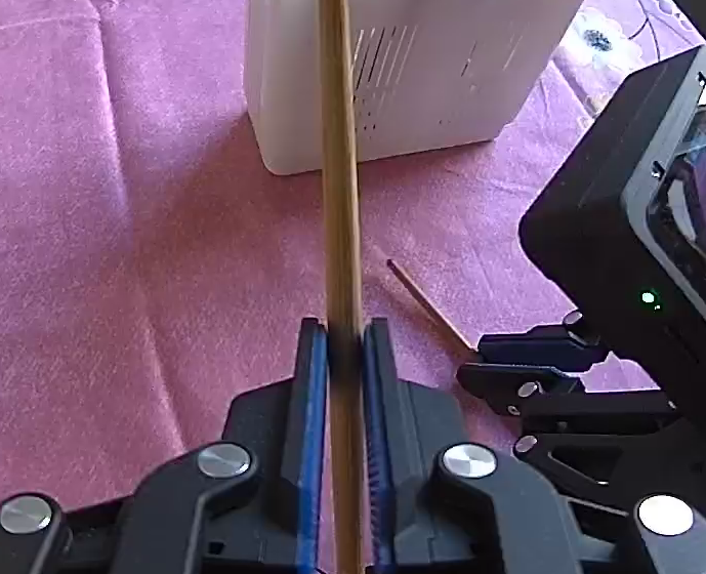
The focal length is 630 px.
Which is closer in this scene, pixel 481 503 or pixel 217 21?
pixel 481 503

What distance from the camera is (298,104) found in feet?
0.81

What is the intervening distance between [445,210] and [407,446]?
0.23 m

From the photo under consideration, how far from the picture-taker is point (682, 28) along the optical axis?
418 mm

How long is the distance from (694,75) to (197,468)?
141 mm

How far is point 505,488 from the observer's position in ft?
0.26

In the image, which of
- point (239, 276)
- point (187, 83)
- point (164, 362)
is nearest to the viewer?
point (164, 362)

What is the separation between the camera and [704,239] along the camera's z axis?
115 mm

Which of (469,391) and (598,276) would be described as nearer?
(598,276)

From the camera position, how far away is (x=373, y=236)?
292 millimetres

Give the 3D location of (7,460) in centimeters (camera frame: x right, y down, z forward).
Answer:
(-13.5, 7.4, 21.8)

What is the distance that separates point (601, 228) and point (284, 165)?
0.20 metres

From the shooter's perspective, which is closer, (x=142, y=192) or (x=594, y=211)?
(x=594, y=211)

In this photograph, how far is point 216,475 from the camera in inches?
3.16

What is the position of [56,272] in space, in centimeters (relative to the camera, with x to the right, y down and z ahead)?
(-12.9, -0.3, 25.5)

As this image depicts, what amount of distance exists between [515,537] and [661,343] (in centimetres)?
6.9

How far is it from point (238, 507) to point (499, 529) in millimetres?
34

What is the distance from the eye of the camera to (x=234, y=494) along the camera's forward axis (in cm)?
7.9

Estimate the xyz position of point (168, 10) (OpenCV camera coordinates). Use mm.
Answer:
(-108, -158, 331)

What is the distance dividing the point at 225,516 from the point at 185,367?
0.585 feet

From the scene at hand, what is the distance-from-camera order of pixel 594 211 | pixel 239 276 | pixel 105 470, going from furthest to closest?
1. pixel 239 276
2. pixel 105 470
3. pixel 594 211

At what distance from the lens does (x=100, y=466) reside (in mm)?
226

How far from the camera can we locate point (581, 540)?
7.5 centimetres
